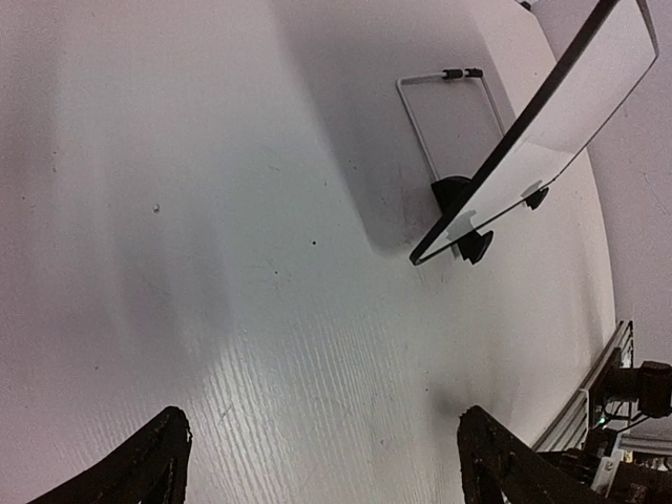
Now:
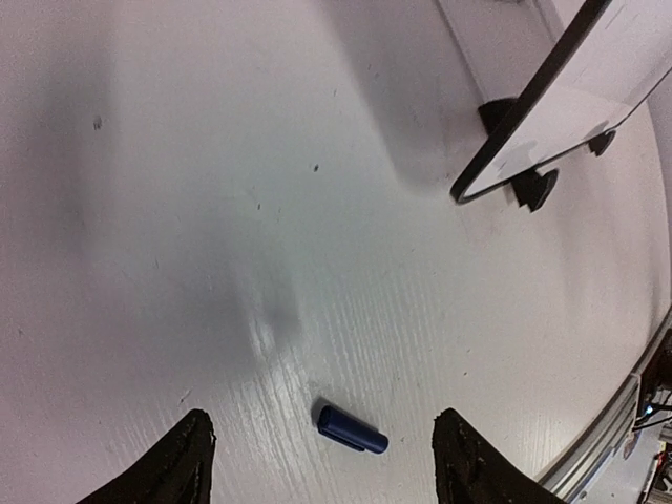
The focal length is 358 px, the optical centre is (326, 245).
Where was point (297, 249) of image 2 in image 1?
[303, 301]
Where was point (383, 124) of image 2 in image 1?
[360, 206]
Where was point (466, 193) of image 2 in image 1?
[423, 256]
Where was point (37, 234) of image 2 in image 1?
[111, 291]
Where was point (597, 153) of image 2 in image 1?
[533, 207]
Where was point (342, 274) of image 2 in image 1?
[334, 318]
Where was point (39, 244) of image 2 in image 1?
[113, 299]
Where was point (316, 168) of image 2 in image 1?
[314, 243]
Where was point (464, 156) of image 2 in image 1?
[420, 225]
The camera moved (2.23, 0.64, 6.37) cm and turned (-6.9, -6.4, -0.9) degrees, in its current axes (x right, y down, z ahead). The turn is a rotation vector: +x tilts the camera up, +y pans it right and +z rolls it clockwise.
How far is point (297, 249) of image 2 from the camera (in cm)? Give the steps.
In image 1: (303, 301)
Lens distortion: small
With the camera's turn undone = (303, 301) rotated by (6.9, 6.4, 0.9) degrees = (343, 257)
Parallax in x = 343 − 297 = 46 px
Pixels from centre = 343 − 326 = 17 px
Depth = (focal length × move right − pixels from centre × move ahead) / parallax = (358 × 2.23 − 17 × 6.37) / 46 = (798.34 − 108.29) / 46 = 690.05 / 46 = 15.0 cm
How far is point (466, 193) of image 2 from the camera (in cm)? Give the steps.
In image 1: (423, 256)
Lens distortion: too large to triangulate
Estimated depth ≈ 15.5 cm
